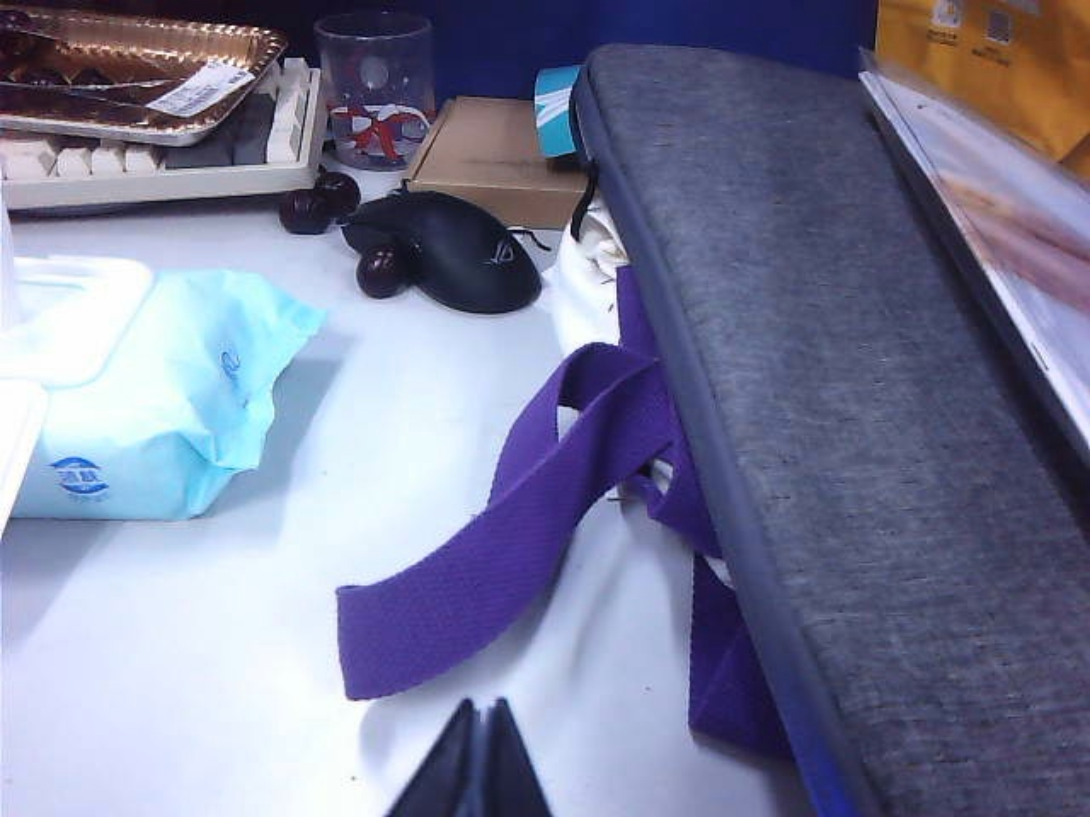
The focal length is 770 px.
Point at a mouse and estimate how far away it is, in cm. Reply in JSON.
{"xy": [452, 247], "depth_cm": 40.6}
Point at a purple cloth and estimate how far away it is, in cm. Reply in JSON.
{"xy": [411, 625], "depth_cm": 20.3}
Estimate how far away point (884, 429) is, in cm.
22.1
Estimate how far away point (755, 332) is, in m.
0.24
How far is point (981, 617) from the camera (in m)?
0.17
